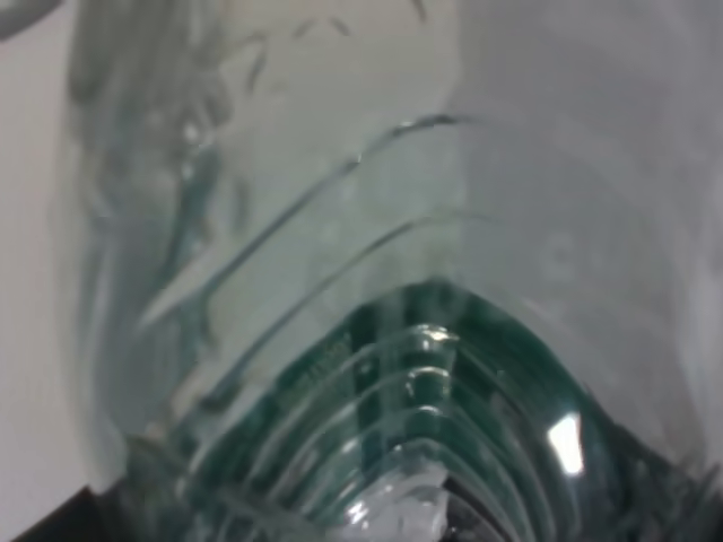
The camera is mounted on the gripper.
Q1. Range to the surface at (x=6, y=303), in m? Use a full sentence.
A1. The surface at (x=6, y=303) is at a depth of 0.210 m.

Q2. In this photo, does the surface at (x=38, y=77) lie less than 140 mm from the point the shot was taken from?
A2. No.

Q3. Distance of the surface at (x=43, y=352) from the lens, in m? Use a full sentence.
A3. The surface at (x=43, y=352) lies at roughly 0.228 m from the camera.

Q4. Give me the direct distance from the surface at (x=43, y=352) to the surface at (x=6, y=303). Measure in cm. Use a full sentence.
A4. The distance separating the surface at (x=43, y=352) and the surface at (x=6, y=303) is roughly 2.5 cm.

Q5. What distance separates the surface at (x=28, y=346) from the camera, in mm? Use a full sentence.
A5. The z-distance from the camera to the surface at (x=28, y=346) is 223 mm.

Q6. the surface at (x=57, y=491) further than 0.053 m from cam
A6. Yes.

